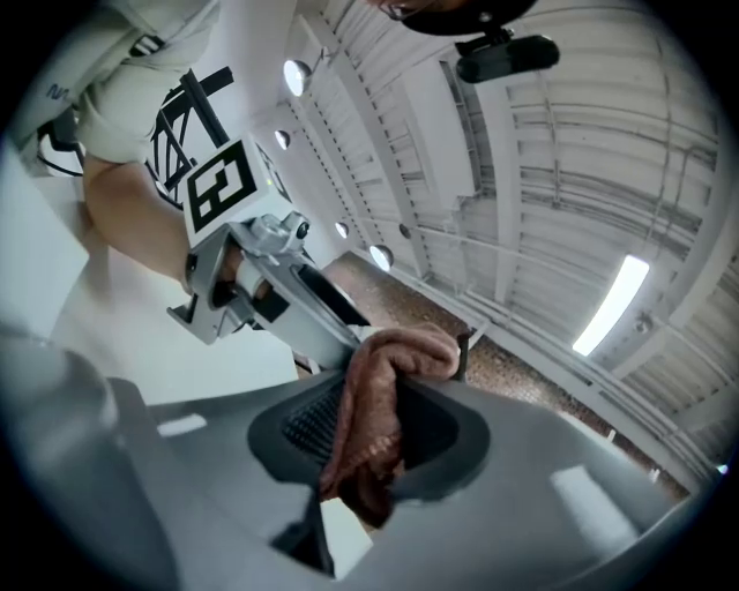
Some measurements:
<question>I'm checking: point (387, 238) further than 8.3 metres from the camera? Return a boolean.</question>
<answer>false</answer>
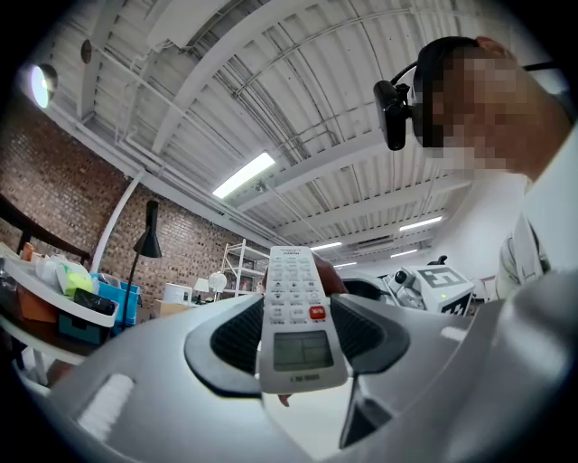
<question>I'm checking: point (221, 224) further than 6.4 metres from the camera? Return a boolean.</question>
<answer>false</answer>
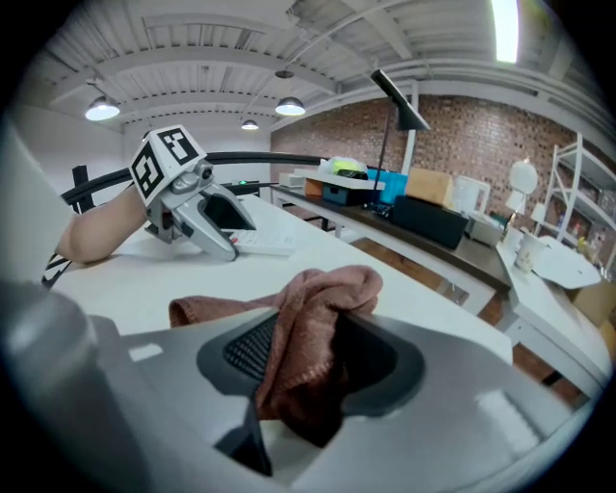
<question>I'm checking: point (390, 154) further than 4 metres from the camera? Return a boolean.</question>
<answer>false</answer>
